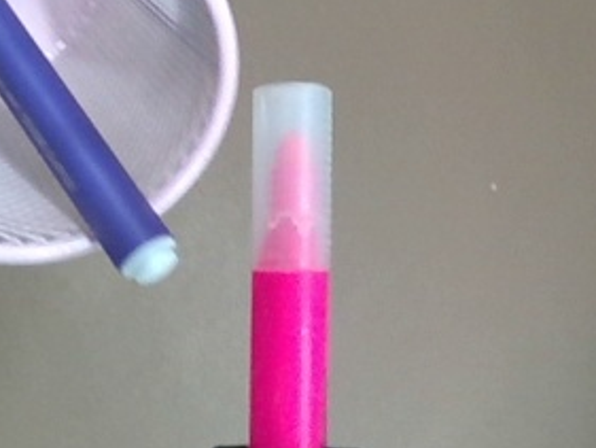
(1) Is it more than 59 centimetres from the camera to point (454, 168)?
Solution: no
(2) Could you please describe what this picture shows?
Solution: A bright pink pen-like object with a translucent cap stands upright in the view, beside a blue-purple pen that extends over the rim of a pale pink mesh container, all against a plain grey-brown surface.
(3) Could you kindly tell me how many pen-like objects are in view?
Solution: There are two pen-like objects in view.
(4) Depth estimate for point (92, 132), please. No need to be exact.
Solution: Its depth is about 21 centimetres.
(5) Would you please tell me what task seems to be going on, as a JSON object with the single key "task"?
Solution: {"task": "apparently handling pens near a mesh container, possibly to put them in it"}
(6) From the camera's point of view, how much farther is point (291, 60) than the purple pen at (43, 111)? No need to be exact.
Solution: Approximately 13 centimetres.
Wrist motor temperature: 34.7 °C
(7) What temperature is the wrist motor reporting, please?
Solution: 34.7 °C
